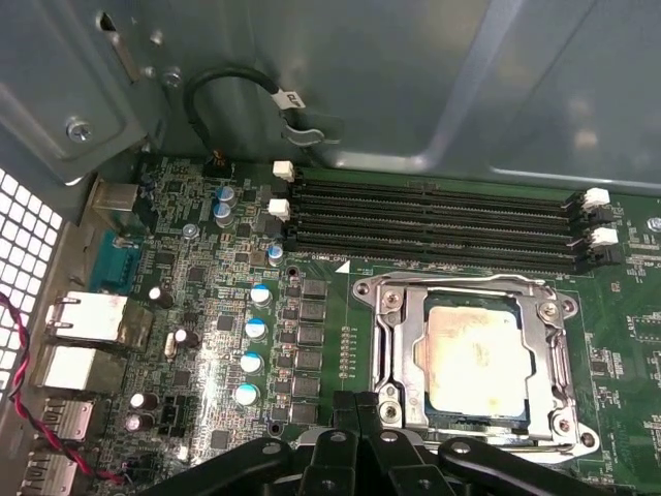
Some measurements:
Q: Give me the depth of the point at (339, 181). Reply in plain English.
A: In camera coordinates, the point at (339, 181) has a depth of 20.3 cm.
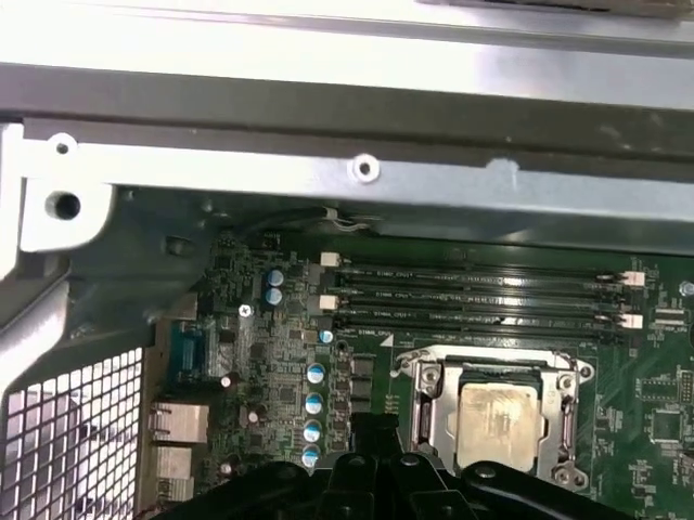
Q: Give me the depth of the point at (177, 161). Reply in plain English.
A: In camera coordinates, the point at (177, 161) has a depth of 7.1 cm.
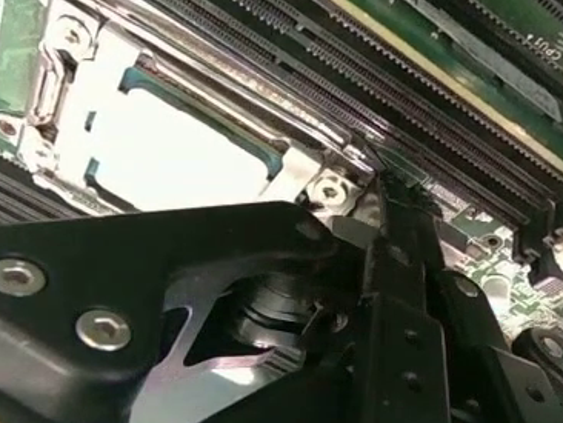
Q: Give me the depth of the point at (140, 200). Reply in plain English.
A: In camera coordinates, the point at (140, 200) has a depth of 17.7 cm.
